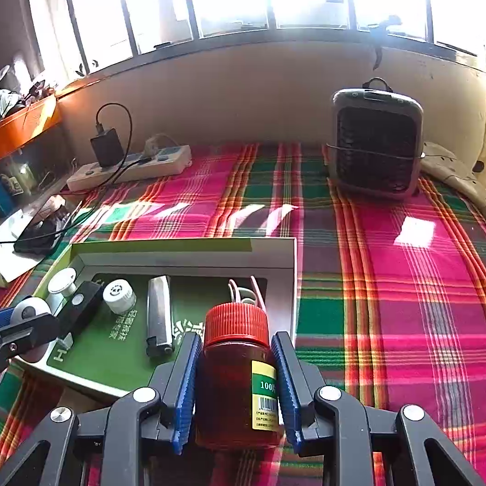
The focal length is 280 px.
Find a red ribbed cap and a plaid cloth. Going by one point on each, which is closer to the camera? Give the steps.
Red ribbed cap: pixel (228, 321), depth ≈ 11.1 cm
Plaid cloth: pixel (414, 304), depth ≈ 20.2 cm
Compare the depths: 11.1 < 20.2
Closer: red ribbed cap
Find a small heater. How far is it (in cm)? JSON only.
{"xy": [376, 151], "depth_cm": 27.3}
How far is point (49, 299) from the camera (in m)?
0.247
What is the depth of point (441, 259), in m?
0.231
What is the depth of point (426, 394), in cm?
14.8
